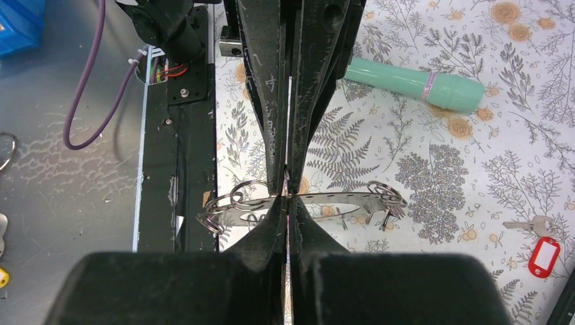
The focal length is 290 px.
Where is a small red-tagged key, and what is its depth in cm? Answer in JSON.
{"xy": [546, 253], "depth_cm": 33.4}
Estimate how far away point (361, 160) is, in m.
0.407
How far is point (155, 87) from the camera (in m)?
0.507
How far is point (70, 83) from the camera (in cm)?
54.9
